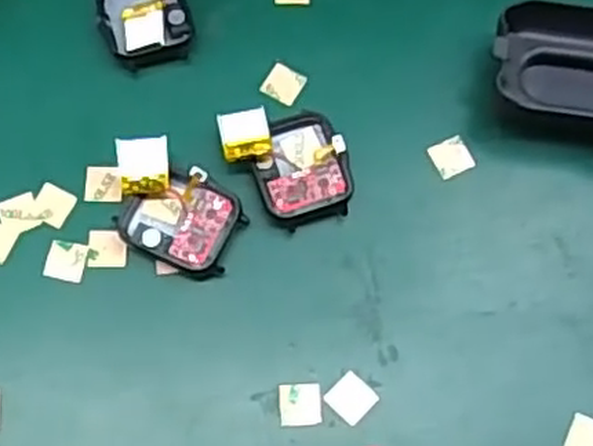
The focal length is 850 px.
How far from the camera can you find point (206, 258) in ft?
1.097

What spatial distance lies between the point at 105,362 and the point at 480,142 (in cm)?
17.9

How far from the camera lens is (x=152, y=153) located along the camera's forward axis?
0.338 metres

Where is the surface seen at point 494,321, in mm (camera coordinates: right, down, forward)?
(79, 39, 342)

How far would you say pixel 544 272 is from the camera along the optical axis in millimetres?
347

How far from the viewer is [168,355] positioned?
1.075 feet

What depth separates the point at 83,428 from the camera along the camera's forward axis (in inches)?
12.53

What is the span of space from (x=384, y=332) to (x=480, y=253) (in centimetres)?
5.3

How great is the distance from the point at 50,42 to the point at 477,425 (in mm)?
242

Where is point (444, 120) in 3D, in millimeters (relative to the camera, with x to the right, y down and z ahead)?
(63, -43, 367)

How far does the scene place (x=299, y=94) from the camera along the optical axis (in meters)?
0.368

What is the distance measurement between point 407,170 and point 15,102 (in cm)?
16.9

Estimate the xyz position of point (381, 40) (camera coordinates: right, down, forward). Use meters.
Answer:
(0.037, -0.080, 0.379)

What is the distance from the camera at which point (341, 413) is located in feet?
1.063

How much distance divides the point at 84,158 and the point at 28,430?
0.368 feet

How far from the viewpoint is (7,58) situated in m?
0.368

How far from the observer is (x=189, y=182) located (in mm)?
340

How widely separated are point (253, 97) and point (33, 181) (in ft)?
0.324
